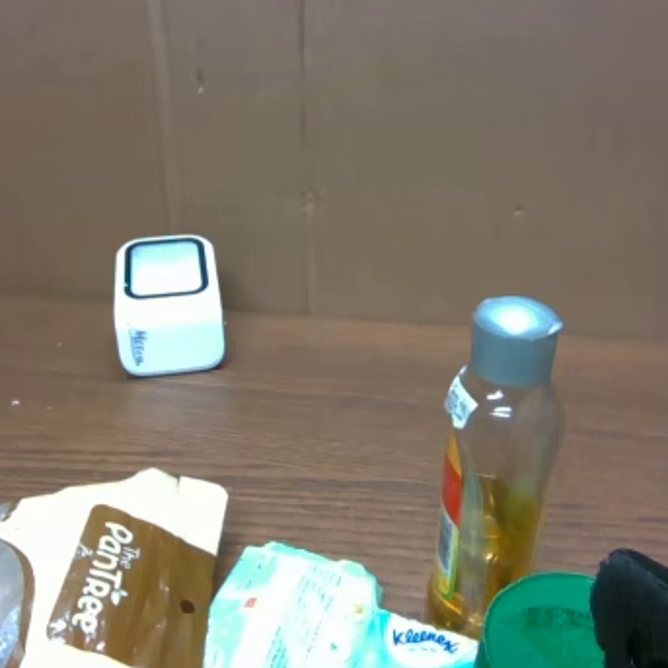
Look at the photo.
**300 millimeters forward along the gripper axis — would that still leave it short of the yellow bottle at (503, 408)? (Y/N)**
N

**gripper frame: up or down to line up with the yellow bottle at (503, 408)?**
down

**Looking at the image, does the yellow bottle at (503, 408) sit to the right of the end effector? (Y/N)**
Y

